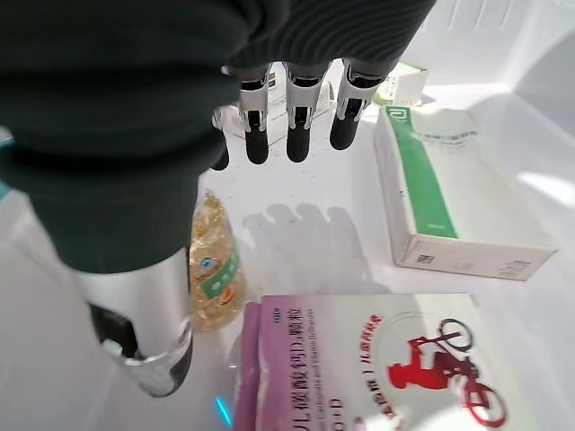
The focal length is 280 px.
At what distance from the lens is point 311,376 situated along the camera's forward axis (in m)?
0.131

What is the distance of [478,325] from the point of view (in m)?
0.147

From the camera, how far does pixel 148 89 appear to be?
0.046m

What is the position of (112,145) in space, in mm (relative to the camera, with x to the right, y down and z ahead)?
(-30, -13, 49)

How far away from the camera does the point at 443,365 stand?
0.439ft

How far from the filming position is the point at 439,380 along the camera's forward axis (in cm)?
12.9

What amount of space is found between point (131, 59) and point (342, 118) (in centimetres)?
10.6

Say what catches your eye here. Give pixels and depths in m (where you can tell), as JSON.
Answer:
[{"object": "yellow bottle", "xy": [216, 260]}, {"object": "pink box", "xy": [378, 359], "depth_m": 0.135}]

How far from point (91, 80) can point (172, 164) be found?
0.059 ft

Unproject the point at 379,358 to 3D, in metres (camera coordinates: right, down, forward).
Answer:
(0.047, 0.070, 0.136)

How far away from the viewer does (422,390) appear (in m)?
0.127

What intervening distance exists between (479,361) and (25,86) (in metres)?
0.187

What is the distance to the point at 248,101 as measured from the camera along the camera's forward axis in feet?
0.412

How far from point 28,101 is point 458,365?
0.178 m

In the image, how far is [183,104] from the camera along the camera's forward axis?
5.1cm
